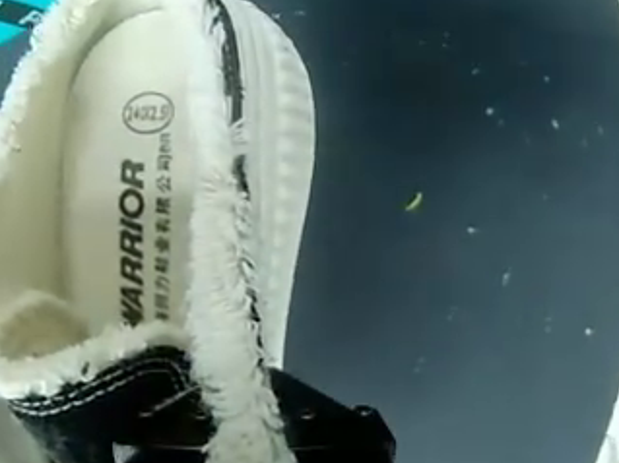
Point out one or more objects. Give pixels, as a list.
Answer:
- insole (129, 217)

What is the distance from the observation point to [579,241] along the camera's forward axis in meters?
0.21

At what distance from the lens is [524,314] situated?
0.710 ft

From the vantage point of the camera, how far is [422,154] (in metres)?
0.23

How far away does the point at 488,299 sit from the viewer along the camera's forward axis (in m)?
0.22

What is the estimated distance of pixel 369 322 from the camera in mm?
244

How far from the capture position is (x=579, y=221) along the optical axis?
0.21 metres

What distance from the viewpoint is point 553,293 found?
0.21 metres

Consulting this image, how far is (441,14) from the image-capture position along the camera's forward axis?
22.6cm

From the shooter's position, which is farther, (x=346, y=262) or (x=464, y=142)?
(x=346, y=262)

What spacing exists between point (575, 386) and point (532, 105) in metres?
0.17

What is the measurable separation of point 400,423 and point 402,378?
3.1 cm

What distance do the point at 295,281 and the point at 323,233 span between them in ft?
0.12

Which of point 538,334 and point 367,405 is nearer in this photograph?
point 538,334

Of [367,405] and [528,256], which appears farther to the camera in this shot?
[367,405]

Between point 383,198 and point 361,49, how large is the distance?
0.315 feet

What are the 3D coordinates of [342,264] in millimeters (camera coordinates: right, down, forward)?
(20, 20, 249)

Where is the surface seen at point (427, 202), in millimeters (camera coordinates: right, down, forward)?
(69, -17, 233)
